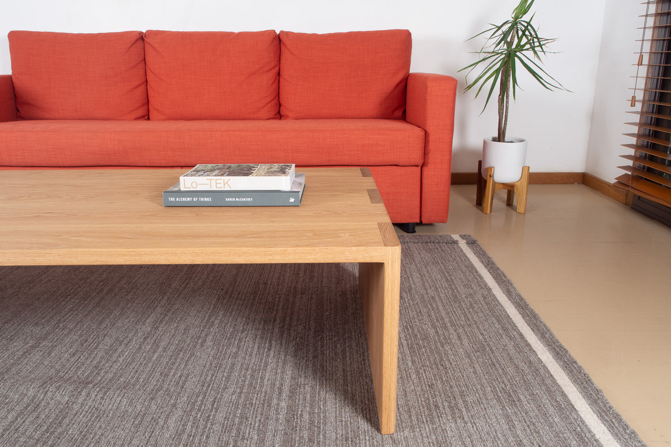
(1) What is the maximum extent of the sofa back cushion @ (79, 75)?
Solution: 0.59m
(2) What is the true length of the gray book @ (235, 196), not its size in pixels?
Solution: 0.34m
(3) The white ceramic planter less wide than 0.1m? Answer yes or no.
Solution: No
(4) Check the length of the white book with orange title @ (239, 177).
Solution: 0.29m
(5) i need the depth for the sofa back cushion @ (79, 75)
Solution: 3.03m
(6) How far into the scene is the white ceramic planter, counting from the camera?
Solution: 2.88m
